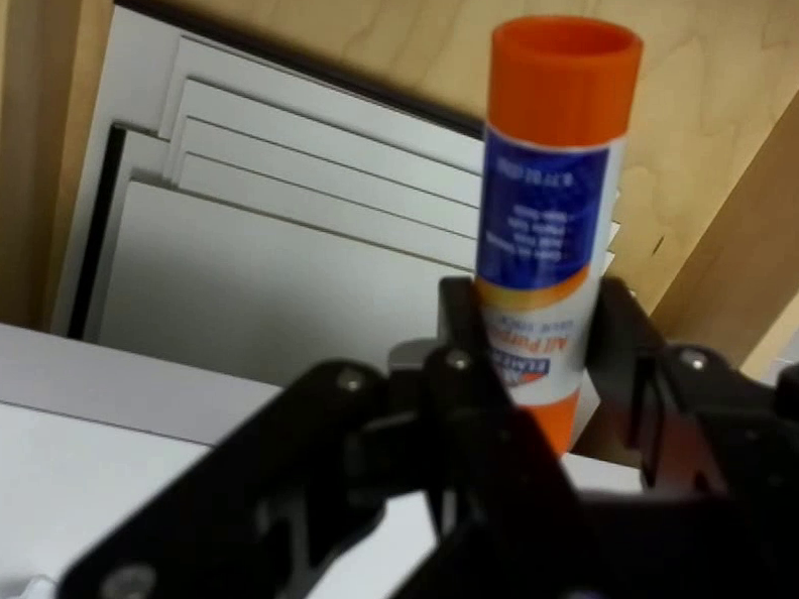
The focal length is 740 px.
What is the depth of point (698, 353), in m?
0.129
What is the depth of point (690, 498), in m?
0.097
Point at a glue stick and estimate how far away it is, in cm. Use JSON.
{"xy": [566, 60], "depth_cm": 12.6}
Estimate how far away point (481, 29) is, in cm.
34.9
